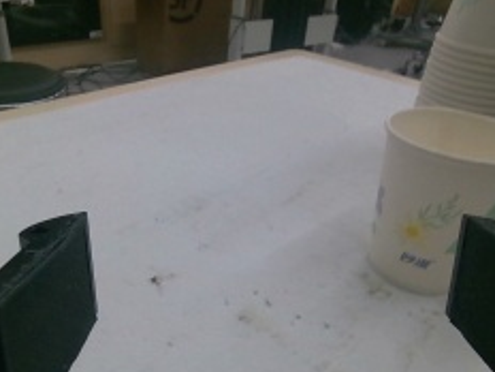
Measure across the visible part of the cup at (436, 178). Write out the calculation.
Real span ~ 9.8 cm
Opposite edges: (373, 266), (482, 116)
Span in pixels = sqrt((482 - 373)**2 + (266 - 116)**2) = 185 px
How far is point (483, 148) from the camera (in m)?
0.244
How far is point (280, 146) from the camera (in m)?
0.398
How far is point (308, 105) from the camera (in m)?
0.496
